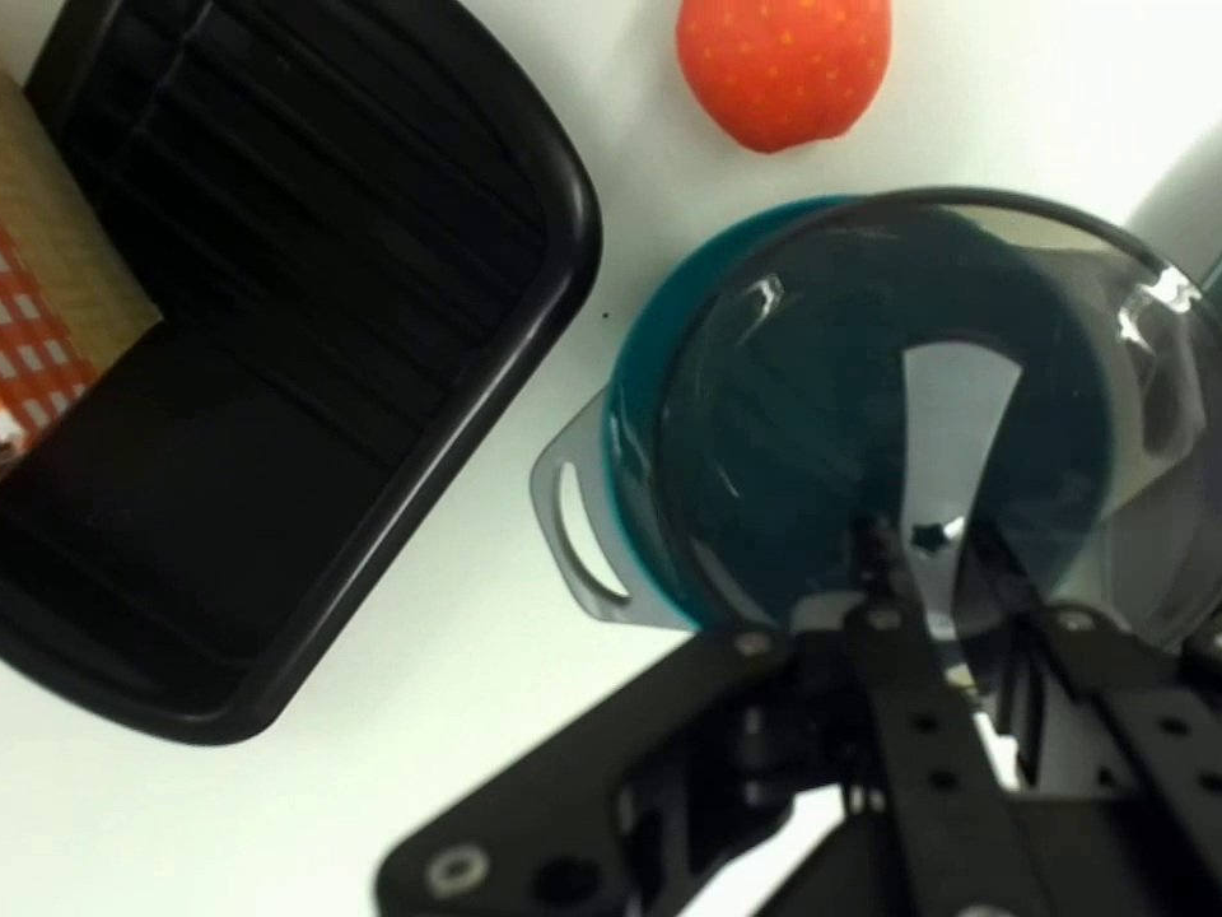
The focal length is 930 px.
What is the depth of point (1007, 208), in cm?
15.5
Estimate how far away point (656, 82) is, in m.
0.266
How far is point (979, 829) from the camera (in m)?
0.081
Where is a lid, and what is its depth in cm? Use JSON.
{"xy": [796, 383], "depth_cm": 16.5}
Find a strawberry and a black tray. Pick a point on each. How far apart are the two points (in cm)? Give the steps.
Strawberry: pixel (783, 70), depth ≈ 22.2 cm
Black tray: pixel (313, 255), depth ≈ 28.7 cm
Difference across the image ≈ 14.5 cm
Depth difference = 28.7 - 22.2 = 6.5 cm
Distance = √(difference across the image² + depth difference²) = √(14.5² + 6.5²) = 15.9 cm
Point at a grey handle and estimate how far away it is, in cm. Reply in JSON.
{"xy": [956, 396], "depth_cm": 16.1}
